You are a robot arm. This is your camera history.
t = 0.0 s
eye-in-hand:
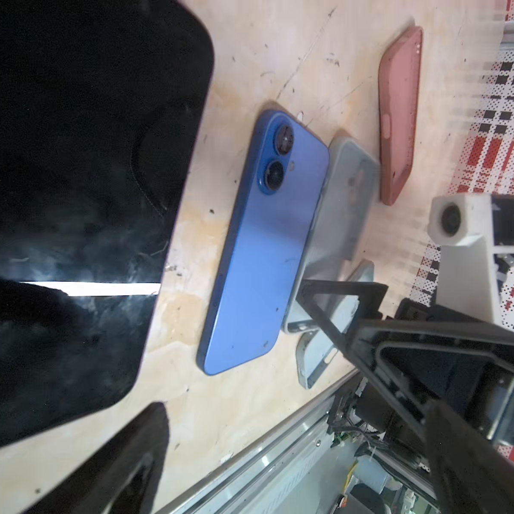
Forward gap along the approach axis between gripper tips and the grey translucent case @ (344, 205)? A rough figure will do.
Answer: 7 inches.
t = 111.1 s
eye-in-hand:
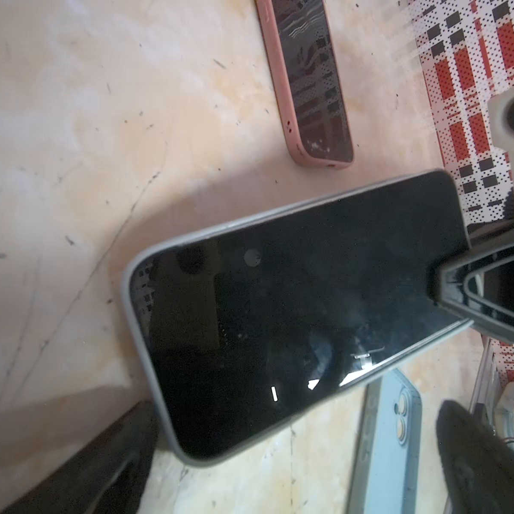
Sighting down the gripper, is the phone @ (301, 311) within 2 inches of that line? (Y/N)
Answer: Y.
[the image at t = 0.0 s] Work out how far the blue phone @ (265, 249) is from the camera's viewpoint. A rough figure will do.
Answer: 7 inches.
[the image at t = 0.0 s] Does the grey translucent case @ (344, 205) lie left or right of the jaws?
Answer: Right.
